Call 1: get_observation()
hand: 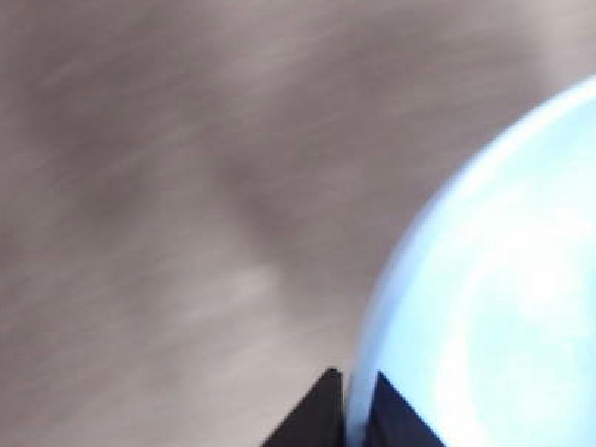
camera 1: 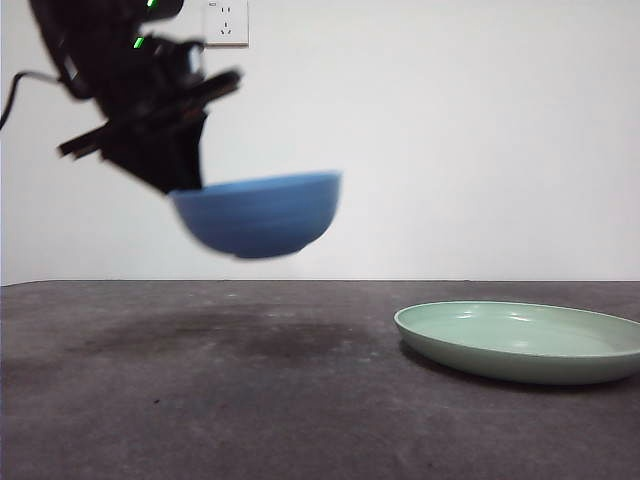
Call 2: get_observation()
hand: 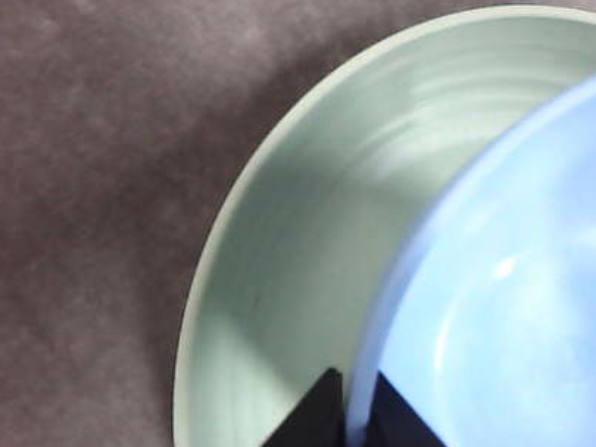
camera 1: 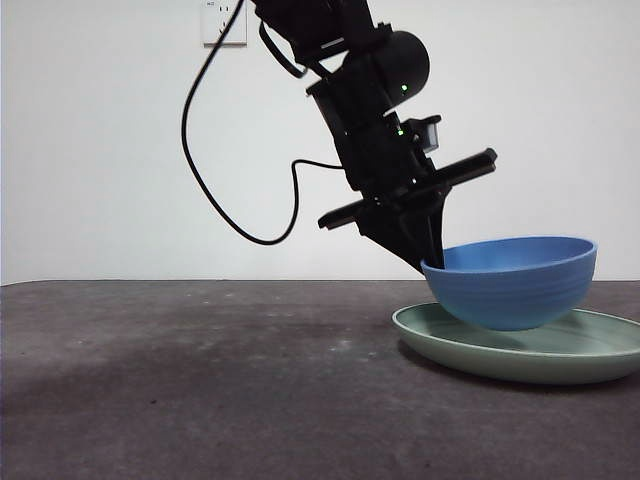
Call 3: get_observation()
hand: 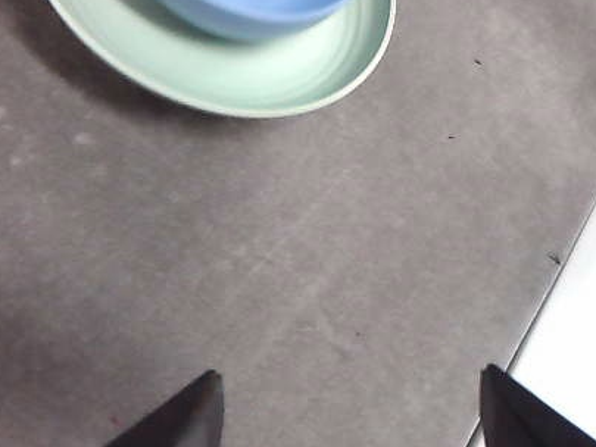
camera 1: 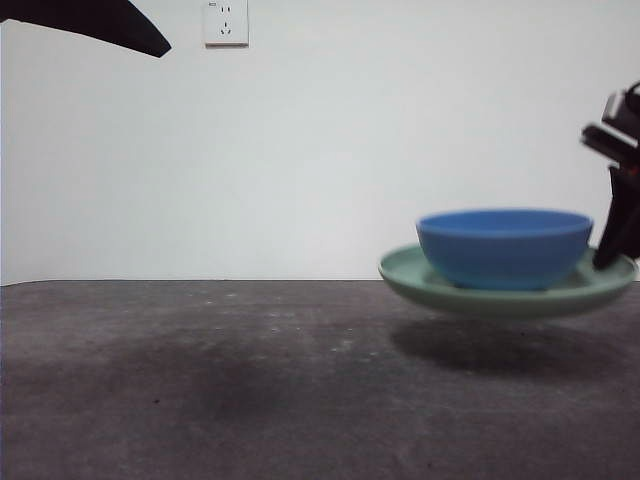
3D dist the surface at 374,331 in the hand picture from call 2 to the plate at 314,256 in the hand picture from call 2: 7 cm.
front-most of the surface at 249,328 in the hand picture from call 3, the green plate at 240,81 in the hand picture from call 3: The surface at 249,328 in the hand picture from call 3.
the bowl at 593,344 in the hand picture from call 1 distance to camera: 15 cm.
